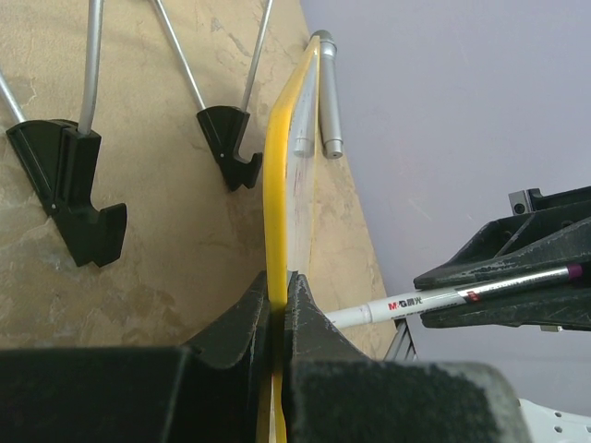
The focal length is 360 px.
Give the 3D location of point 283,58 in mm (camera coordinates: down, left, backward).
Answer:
(-233, 26, -502)

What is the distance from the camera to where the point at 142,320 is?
0.20 m

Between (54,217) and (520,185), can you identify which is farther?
(520,185)

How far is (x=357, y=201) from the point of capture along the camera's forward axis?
642mm

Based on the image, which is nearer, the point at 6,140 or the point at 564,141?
the point at 6,140

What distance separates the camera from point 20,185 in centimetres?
16.6

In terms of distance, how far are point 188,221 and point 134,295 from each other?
2.76 inches

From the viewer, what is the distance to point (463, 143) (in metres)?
0.61

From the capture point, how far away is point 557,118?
1.825 feet

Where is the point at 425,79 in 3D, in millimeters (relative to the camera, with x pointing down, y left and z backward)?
(-252, -215, -623)

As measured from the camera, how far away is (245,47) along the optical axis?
408 mm

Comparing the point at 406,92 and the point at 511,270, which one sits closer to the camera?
the point at 511,270

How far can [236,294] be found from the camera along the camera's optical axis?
0.928 ft

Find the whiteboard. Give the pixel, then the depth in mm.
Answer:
(275,184), 92 mm

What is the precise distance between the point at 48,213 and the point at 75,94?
0.08m

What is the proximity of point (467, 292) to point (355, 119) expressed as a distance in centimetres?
56.5

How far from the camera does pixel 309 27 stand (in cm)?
66.5

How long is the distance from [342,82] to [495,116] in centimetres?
27.4
